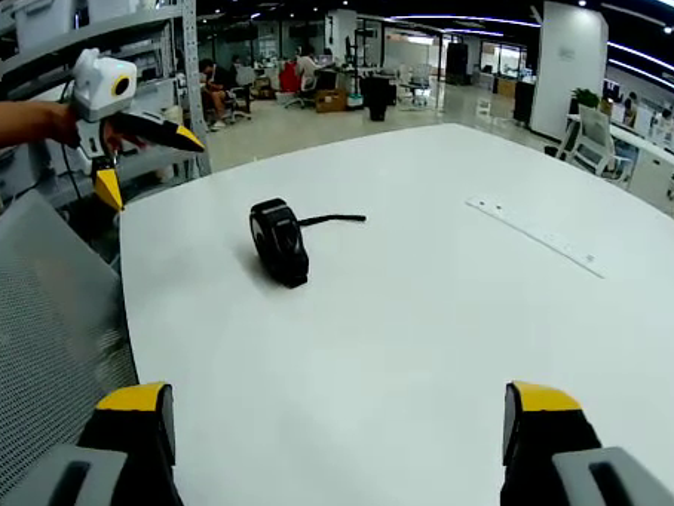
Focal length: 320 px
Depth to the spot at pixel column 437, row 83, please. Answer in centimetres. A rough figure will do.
532 centimetres.
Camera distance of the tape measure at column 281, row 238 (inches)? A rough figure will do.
Estimated at 14 inches.
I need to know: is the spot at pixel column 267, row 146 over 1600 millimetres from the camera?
yes
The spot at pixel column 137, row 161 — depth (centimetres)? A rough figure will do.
Approximately 94 centimetres.
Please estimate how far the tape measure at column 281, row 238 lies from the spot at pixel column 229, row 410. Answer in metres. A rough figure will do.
I'd say 0.19 metres.
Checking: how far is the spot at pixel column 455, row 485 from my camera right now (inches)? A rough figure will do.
About 7 inches.
